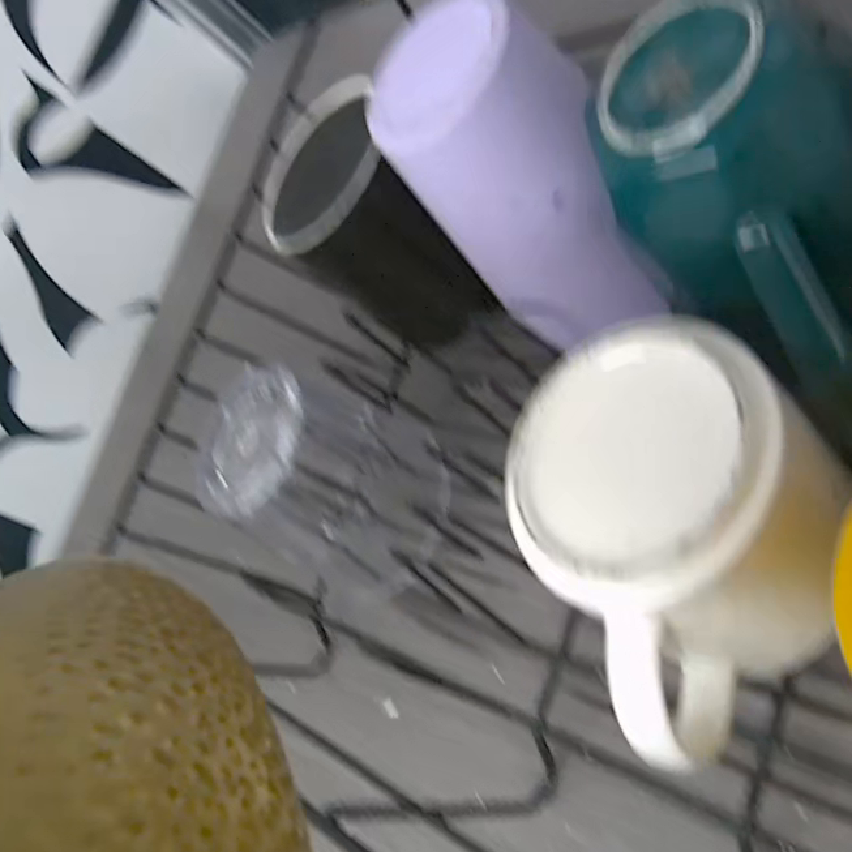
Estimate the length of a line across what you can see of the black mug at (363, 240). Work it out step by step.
Physical span ≈ 11.9 cm
Edges: (296, 124), (426, 349)
Span in the image = √((426 − 296)² + (349 − 124)²) = 260 px
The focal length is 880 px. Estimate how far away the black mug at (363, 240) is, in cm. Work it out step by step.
Depth = focal length × physical span / span in the image = 880 × 11.9 / 260 = 40.3 cm
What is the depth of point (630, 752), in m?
0.325
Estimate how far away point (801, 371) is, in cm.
24.5
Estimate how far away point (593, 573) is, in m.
0.242
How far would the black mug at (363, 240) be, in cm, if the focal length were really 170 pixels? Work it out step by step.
Depth = focal length × physical span / span in the image = 170 × 11.9 / 260 = 7.8 cm
